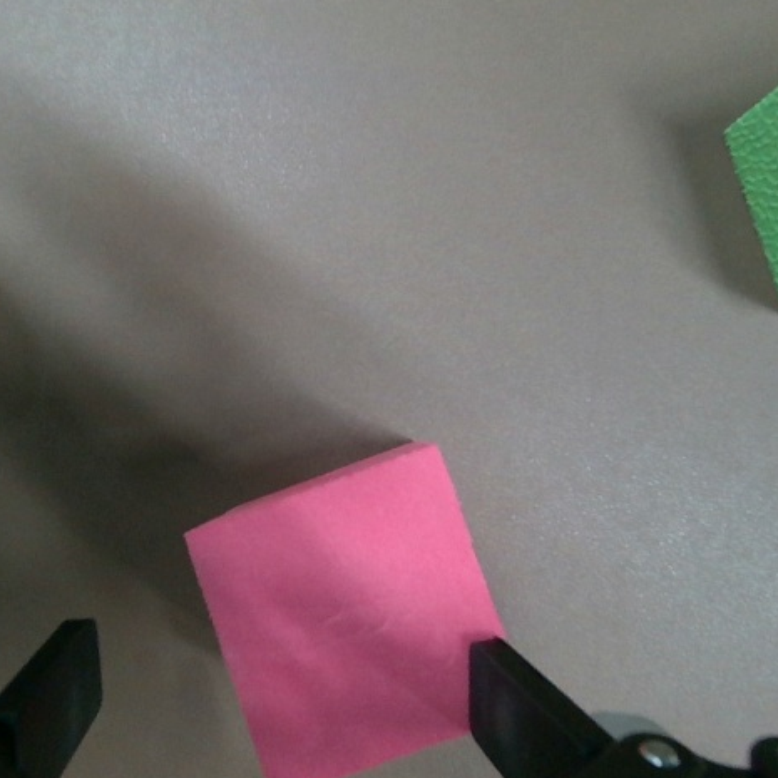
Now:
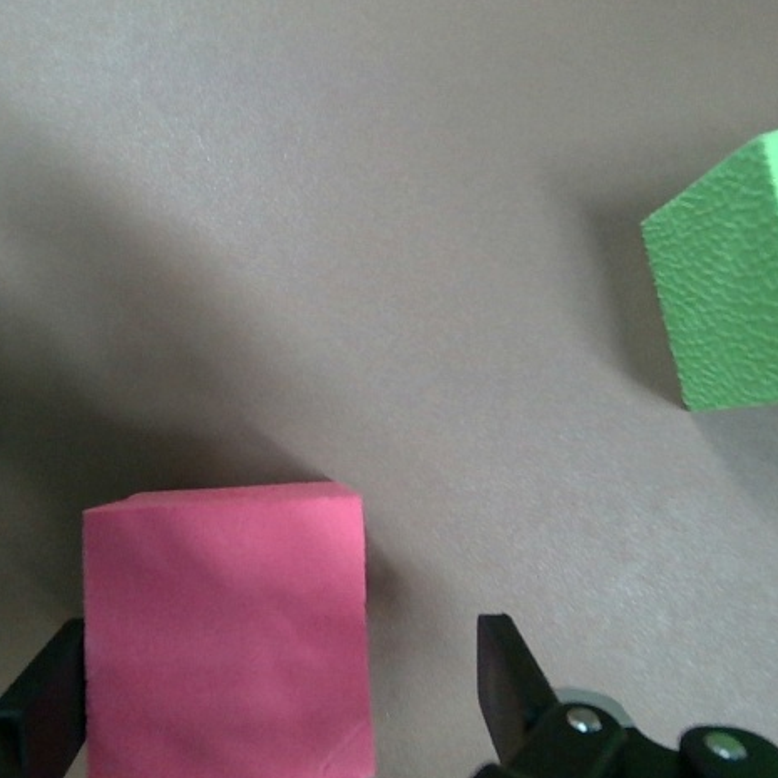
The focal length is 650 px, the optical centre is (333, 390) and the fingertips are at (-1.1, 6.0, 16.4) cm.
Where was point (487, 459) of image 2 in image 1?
[585, 382]
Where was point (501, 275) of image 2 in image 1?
[583, 196]
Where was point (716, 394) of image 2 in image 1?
out of view
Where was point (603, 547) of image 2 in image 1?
[711, 459]
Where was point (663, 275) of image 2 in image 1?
[754, 179]
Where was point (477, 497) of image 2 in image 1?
[577, 422]
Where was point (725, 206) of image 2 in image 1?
out of view
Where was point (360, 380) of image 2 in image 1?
[432, 328]
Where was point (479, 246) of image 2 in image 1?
[555, 173]
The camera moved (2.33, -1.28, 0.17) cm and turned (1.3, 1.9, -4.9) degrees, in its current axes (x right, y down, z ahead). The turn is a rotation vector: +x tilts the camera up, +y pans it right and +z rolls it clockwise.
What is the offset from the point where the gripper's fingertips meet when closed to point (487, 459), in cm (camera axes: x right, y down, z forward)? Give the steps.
Match in image 1: (585, 382)
Lens distortion: small
Without the rotation = (585, 382) rotated by (-1.3, -1.9, 4.9) degrees = (560, 417)
Parallax in x = 560 − 487 = 73 px
Pixels from centre = 560 − 333 = 227 px
Depth = (focal length × move right − pixels from centre × move ahead) / parallax = (650 × 2.33 − 227 × 0.17) / 73 = (1514.5 − 38.59) / 73 = 1475.91 / 73 = 20.2 cm
Right of the camera = (x − centre x) × depth / focal length = (487 − 333) × 20.2 / 650 = 4.8 cm
Down from the camera = (y − centre y) × depth / focal length = (459 − 390) × 20.2 / 650 = 2.1 cm
Offset = (right, down, depth) − fingertips = (4.8, 2.1, 20.2) − (-1.1, 6.0, 16.4) = (5.9, -3.9, 3.8) cm
Between the fingers? no
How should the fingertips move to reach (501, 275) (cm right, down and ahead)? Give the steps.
Match in image 1: (583, 196)
Lens distortion: small
Without the rotation = (583, 196) rotated by (-1.3, -1.9, 4.9) degrees = (572, 235)
Parallax in x = 572 − 501 = 71 px
Pixels from centre = 572 − 333 = 239 px
Depth = (focal length × move right − pixels from centre × move ahead) / parallax = (650 × 2.33 − 239 × 0.17) / 71 = (1514.5 − 40.63) / 71 = 1473.87 / 71 = 20.8 cm
Right of the camera = (x − centre x) × depth / focal length = (501 − 333) × 20.8 / 650 = 5.4 cm
Down from the camera = (y − centre y) × depth / focal length = (275 − 390) × 20.8 / 650 = -3.7 cm
Offset = (right, down, depth) − fingertips = (5.4, -3.7, 20.8) − (-1.1, 6.0, 16.4) = (6.5, -9.7, 4.4) cm
Between the fingers? no
